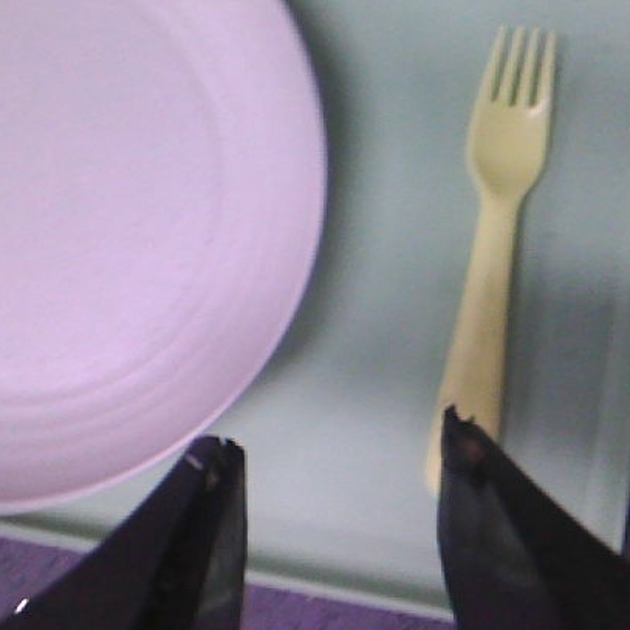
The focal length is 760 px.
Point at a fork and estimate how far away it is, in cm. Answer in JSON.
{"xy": [511, 110], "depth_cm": 25.6}
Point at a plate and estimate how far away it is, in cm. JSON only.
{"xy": [82, 146], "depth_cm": 26.3}
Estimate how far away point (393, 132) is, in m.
0.26
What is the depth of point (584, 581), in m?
0.07
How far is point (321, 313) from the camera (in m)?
0.26
